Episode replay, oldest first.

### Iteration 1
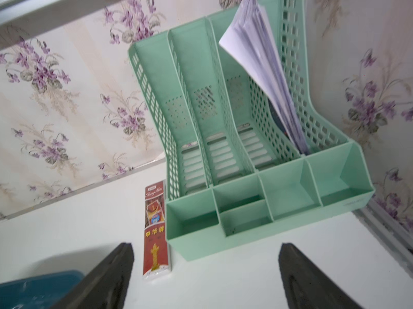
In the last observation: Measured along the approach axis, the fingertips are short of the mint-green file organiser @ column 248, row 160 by 224 mm.

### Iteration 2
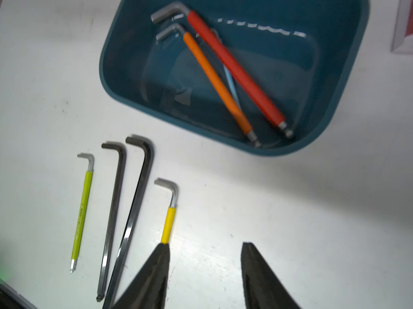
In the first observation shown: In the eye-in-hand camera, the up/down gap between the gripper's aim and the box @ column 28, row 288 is 269 mm down.
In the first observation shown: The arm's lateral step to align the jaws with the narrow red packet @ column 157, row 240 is 86 mm left.
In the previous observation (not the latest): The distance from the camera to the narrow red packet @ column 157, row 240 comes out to 337 mm.
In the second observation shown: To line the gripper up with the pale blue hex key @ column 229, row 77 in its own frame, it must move 70 mm up.
